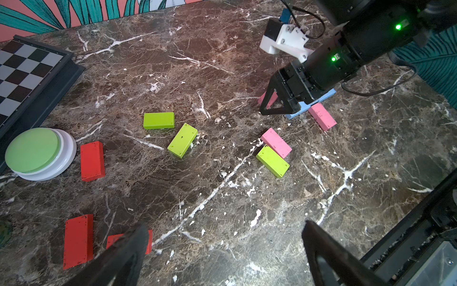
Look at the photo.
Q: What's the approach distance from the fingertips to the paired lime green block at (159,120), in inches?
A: 9.4
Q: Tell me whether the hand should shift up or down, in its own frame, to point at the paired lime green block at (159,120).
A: down
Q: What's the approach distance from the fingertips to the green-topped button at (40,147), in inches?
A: 6.4
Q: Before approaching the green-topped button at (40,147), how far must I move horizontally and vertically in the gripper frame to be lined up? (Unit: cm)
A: left by 29.8, down by 4.0
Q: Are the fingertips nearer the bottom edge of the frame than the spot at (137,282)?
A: no
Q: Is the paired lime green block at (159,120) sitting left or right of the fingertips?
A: left
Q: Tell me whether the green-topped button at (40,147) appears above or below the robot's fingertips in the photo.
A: above
